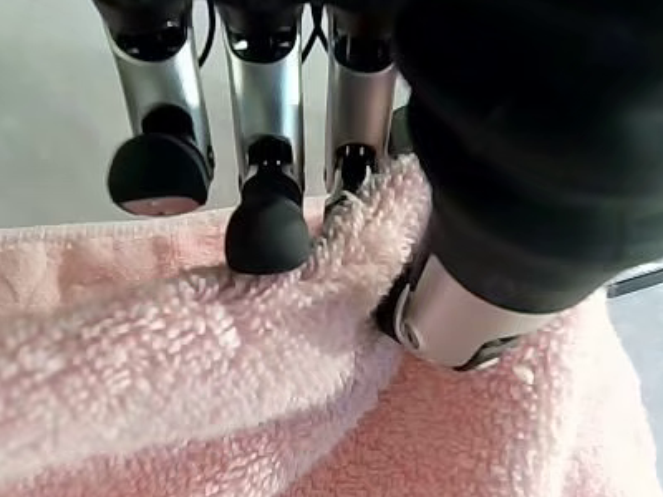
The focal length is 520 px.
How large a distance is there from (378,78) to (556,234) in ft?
0.233

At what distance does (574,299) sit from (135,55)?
106 mm

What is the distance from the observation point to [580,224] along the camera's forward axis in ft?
0.223

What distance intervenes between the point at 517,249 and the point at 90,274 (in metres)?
0.178

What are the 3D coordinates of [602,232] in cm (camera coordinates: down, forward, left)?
(-0.2, 6.9, -3.6)

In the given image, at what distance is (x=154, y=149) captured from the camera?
0.120 metres

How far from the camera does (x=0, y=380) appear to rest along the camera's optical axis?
0.119 m

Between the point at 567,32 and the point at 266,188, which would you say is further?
the point at 266,188

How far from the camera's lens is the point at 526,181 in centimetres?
6.5

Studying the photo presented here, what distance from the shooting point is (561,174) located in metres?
0.061

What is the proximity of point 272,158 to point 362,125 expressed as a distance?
1.01 inches

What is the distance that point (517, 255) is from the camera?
7.7cm

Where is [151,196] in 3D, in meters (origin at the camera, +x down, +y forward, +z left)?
(-0.012, 0.121, 0.041)

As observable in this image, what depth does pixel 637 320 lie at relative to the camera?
0.259 metres

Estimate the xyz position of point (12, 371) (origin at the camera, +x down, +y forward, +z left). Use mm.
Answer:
(28, 119, 72)

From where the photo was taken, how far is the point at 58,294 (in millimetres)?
203

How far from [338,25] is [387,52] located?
0.50 inches

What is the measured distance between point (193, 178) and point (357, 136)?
4.5 centimetres

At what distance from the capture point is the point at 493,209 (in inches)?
2.82
